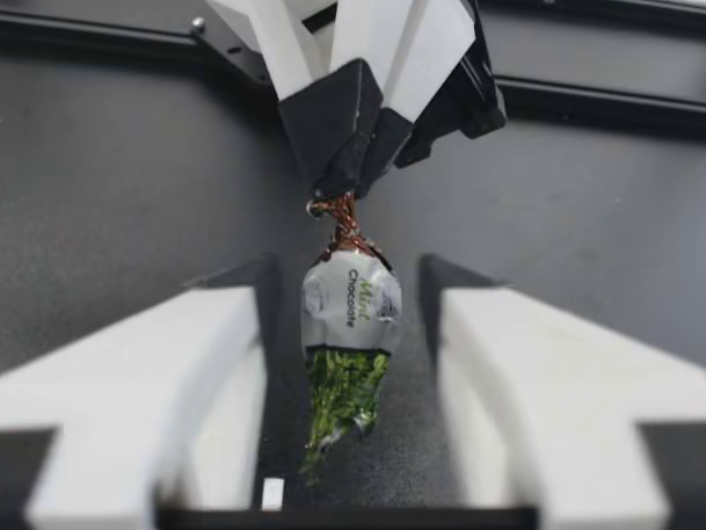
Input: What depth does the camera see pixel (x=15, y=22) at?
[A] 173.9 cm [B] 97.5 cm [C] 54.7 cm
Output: [C]
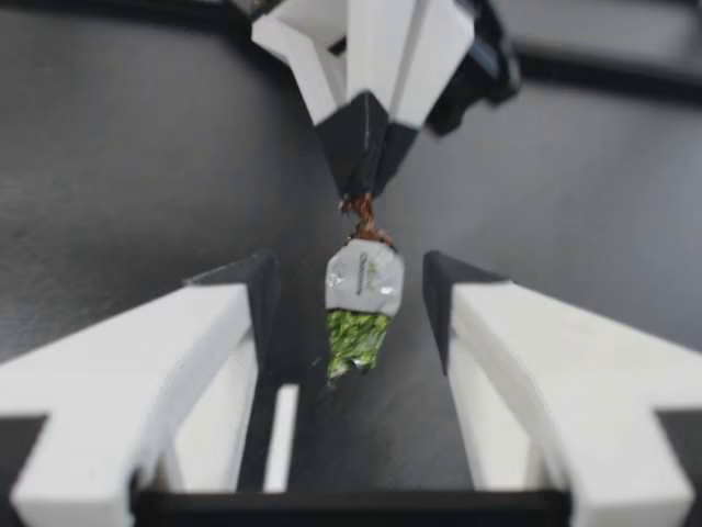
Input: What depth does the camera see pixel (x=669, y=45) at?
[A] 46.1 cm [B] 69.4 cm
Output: [B]
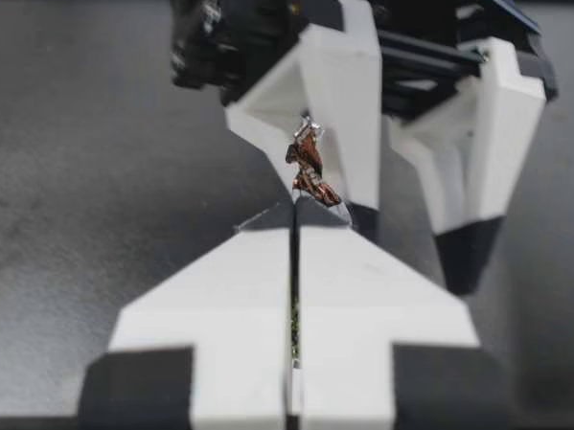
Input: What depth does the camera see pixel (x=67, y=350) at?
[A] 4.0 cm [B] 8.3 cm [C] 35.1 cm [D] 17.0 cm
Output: [C]
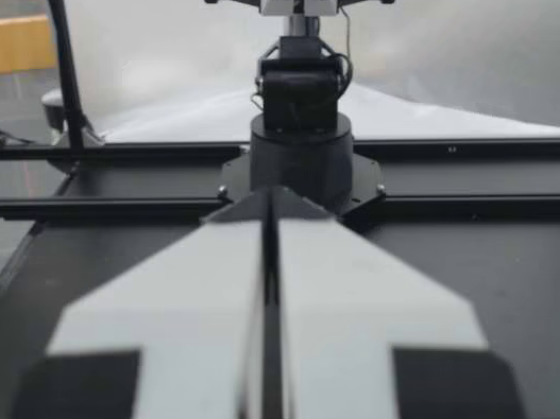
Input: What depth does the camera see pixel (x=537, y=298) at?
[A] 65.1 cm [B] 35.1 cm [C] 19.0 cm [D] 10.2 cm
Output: [A]
